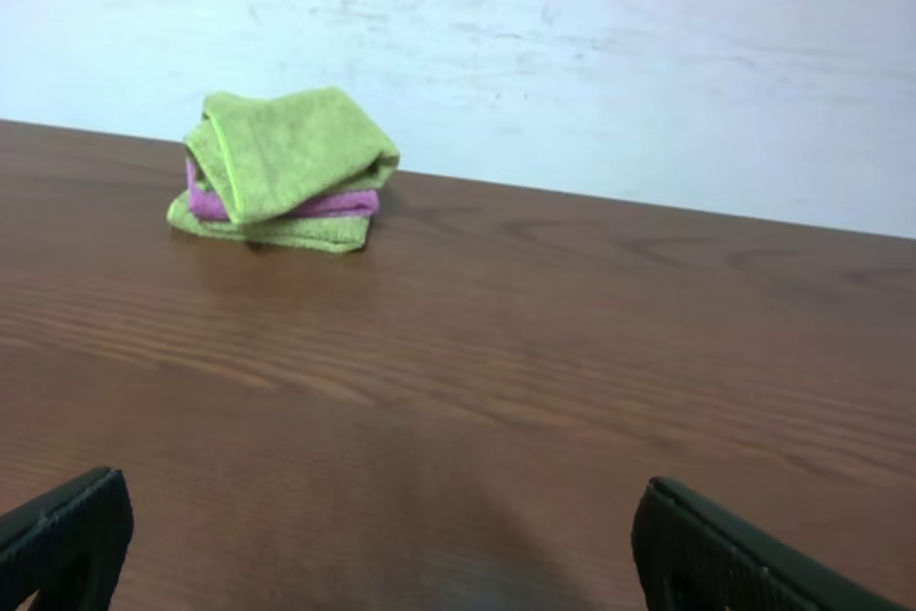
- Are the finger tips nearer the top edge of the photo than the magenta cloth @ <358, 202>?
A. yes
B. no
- B.
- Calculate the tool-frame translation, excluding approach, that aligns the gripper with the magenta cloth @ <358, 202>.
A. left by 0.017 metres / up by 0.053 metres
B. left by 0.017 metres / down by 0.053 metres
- B.
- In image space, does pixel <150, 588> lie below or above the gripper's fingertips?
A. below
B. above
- A.
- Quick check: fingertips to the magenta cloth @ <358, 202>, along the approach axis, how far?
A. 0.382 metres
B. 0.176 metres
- A.
